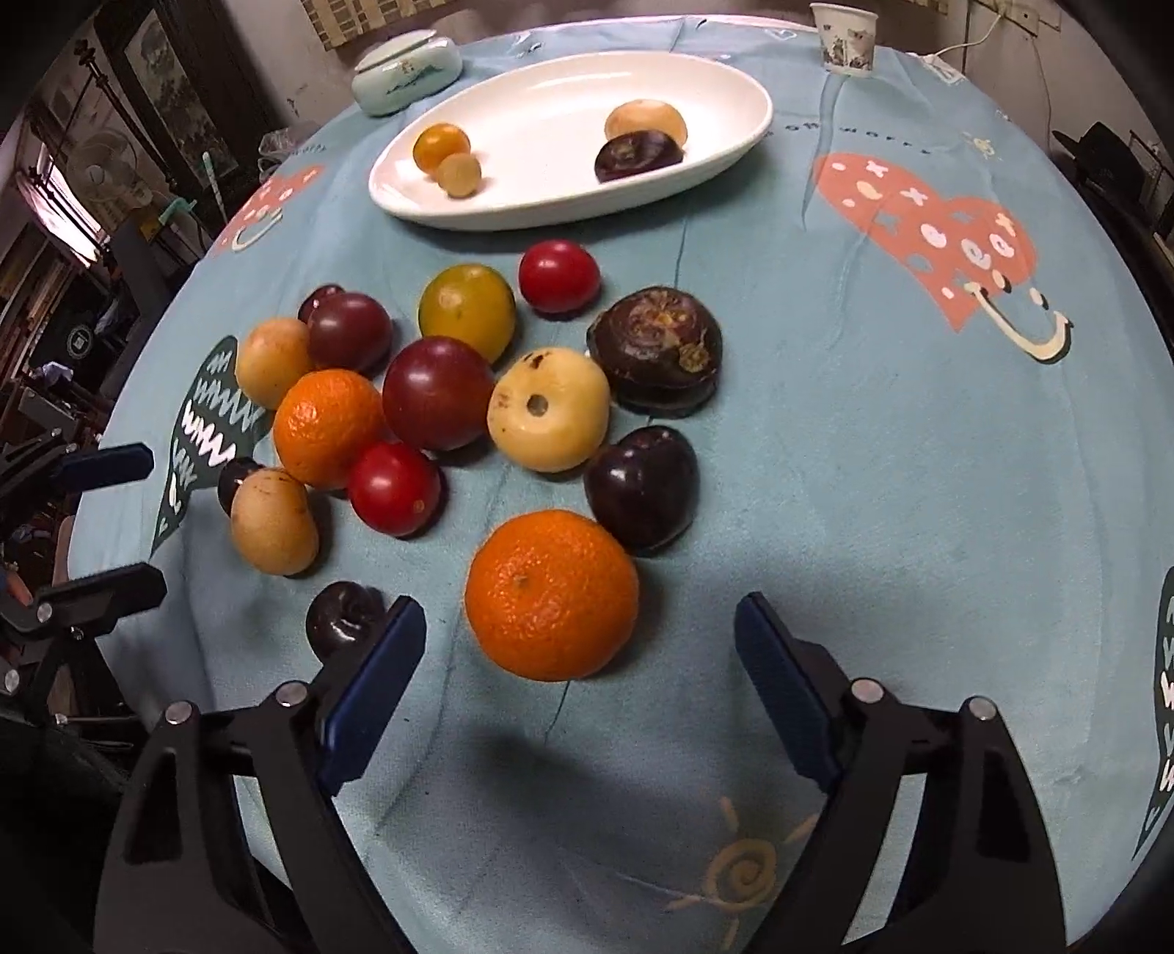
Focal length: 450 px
Does the orange located at (552,588) have a width above 0.02 m? (yes/no)
yes

The plate located at (532,124) doesn't move, so does the orange located at (552,588) have to travel farther from the camera or closer to the camera to get to it?
farther

the spot where the dark purple round fruit located at (642,485) is: what camera-relative move (left/right, up/down, forward/back) gets the plate located at (532,124) there? Answer in m. Round it.
right: 0.05 / down: 0.26 / back: 0.13

As the frame is displayed, does the plate located at (532,124) sit down or up from the orange located at (552,588)?
up

